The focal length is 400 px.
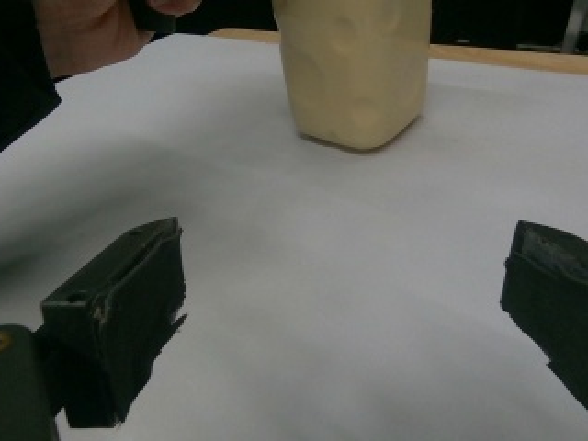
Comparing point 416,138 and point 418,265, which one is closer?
point 418,265

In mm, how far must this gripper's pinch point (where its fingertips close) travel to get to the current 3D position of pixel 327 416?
76

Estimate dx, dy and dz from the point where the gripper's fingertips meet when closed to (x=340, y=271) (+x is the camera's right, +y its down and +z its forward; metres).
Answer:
(0.013, 0.017, 0.091)

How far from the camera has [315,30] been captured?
9.37 inches

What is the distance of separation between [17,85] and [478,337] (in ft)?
0.742

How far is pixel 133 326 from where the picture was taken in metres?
0.073

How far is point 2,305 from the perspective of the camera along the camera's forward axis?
8.82 inches

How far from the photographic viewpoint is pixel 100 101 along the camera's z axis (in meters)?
0.444

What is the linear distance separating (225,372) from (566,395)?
132mm

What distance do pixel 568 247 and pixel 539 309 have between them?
1.5 cm

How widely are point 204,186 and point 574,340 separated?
0.243 metres

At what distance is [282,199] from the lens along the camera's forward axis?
0.843 ft

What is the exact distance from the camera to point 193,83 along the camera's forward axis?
442 millimetres

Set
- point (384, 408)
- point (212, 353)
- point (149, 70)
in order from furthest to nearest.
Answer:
point (149, 70) → point (212, 353) → point (384, 408)

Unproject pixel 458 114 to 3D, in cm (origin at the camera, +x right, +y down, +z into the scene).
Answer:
(12.6, -8.1, 30.3)

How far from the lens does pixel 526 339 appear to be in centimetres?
16.0

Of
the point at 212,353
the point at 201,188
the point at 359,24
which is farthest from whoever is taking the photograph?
the point at 201,188

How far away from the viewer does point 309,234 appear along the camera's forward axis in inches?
8.98

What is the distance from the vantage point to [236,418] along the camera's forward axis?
0.156 metres

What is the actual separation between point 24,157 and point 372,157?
1.030 feet

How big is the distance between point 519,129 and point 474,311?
164mm

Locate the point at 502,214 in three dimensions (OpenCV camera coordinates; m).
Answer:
(0.114, -0.004, 0.216)

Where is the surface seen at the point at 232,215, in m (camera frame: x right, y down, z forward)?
(-0.038, -0.003, 0.252)

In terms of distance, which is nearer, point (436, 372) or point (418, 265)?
point (436, 372)

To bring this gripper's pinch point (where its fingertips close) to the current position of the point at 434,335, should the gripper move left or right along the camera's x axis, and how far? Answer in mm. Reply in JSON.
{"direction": "right", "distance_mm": 49}

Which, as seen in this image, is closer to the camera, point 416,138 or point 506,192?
point 506,192

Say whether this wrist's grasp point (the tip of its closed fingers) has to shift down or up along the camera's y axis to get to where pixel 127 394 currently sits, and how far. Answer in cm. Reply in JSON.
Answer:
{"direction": "down", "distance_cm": 2.3}
